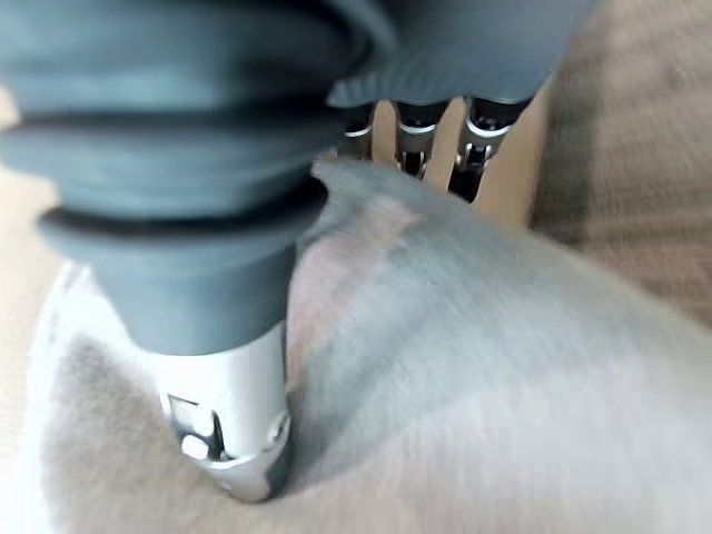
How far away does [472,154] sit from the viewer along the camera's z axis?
14.0 centimetres

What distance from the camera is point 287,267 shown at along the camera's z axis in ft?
0.232

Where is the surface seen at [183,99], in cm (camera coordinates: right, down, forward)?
(-2.0, -2.3, 4.5)

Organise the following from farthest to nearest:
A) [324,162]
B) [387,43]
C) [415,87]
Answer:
1. [324,162]
2. [415,87]
3. [387,43]

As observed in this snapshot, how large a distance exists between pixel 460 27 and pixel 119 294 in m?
0.080

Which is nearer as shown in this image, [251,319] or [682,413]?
[251,319]

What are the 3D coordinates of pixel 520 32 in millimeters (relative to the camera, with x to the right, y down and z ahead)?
(37, -52, 72)

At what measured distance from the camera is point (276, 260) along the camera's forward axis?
6.6cm

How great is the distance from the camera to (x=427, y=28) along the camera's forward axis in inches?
2.58

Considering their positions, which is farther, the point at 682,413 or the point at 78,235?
the point at 682,413

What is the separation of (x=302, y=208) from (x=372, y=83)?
0.136 feet

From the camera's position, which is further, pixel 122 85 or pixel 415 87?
pixel 415 87

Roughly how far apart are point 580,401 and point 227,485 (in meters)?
0.098

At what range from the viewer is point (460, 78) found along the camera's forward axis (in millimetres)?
86

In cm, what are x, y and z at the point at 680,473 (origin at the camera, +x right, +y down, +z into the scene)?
(8.9, 4.9, 9.1)

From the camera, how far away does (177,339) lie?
66 mm

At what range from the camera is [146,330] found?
0.067 m

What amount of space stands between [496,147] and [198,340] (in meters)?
0.130

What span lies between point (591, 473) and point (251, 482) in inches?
3.50

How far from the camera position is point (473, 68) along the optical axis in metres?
0.082

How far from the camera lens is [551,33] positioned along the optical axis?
0.244ft

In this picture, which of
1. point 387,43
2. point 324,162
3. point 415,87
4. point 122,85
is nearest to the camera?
point 122,85

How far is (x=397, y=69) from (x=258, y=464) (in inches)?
3.70
